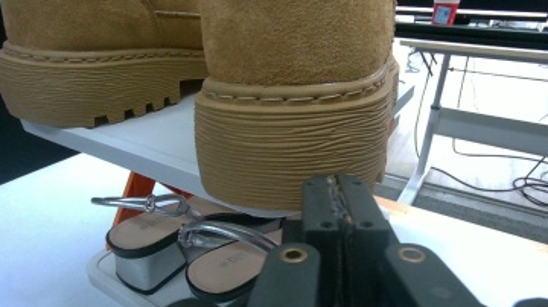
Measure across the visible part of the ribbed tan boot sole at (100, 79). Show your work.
Actual size ≈ 4.6 cm
Endpoints: (99, 123), (101, 52)
Size in the image = √((101 - 99)² + (123 - 52)²) = 71 px
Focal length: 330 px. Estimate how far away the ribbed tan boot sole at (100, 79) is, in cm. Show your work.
Distance = focal length · actual size / size in the image = 330 · 4.6 / 71 = 21.4 cm
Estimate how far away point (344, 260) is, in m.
0.08
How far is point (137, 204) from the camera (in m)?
0.27
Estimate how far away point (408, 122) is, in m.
2.43
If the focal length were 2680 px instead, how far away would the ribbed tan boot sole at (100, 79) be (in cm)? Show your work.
Distance = focal length · actual size / size in the image = 2680 · 4.6 / 71 = 173.6 cm
